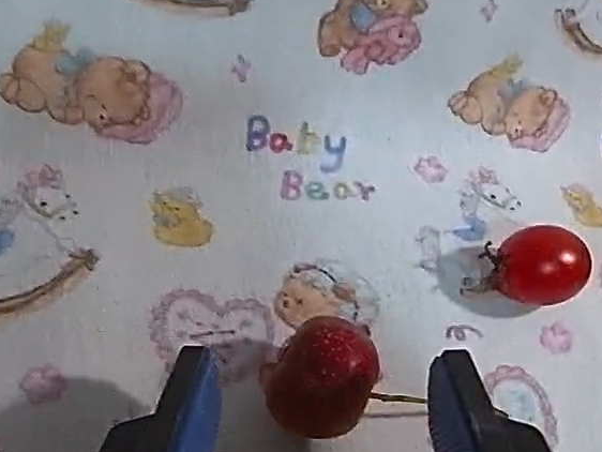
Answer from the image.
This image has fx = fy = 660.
Query: Width of the strawberry greater than 4.6 centimetres?
(A) Yes
(B) No
Result: (B) No
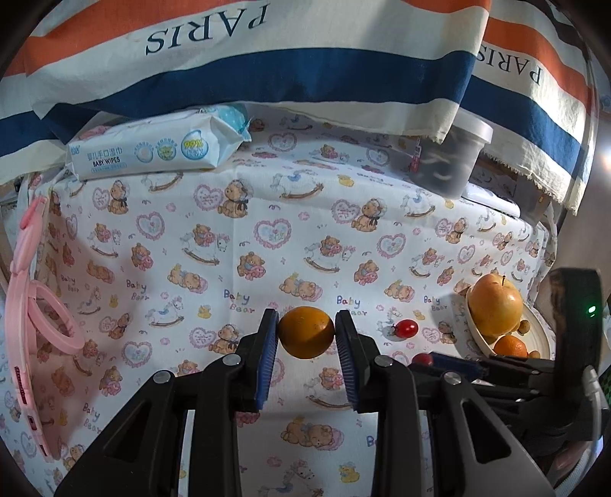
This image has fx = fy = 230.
Query: Width of the round orange fruit greater than 6 centimetres?
(A) Yes
(B) No
Result: (B) No
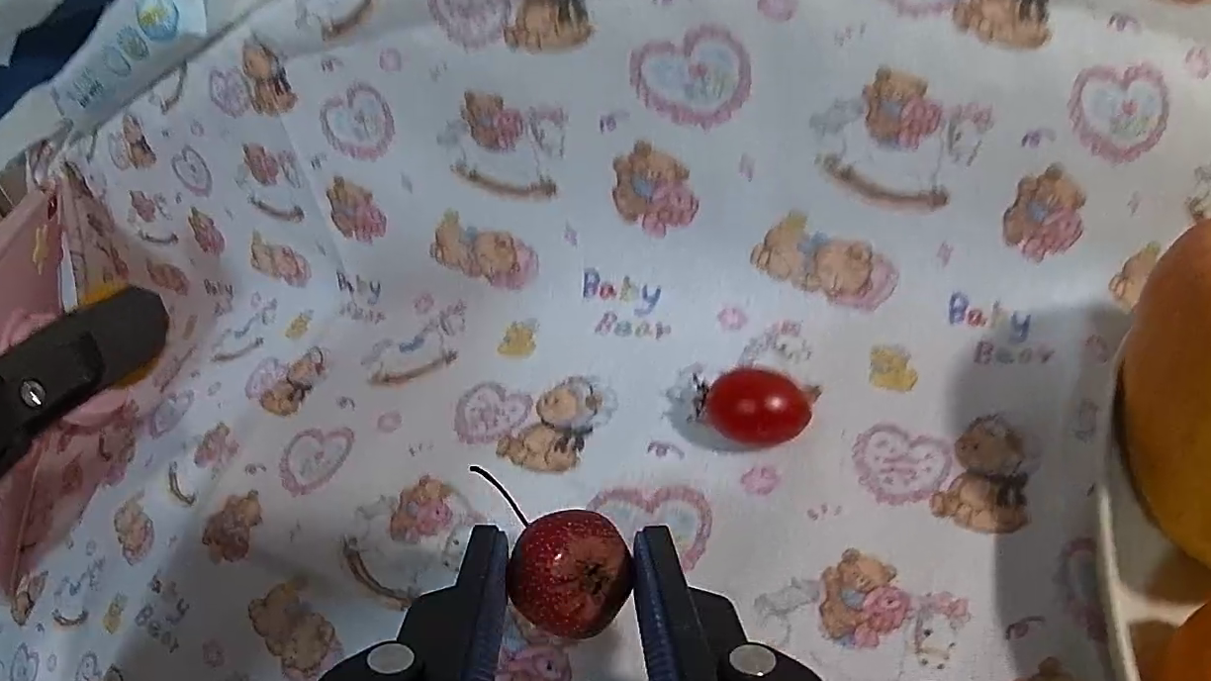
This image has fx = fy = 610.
Query: Width of the cherry tomato greater than 1 centimetre?
(A) No
(B) Yes
Result: (B) Yes
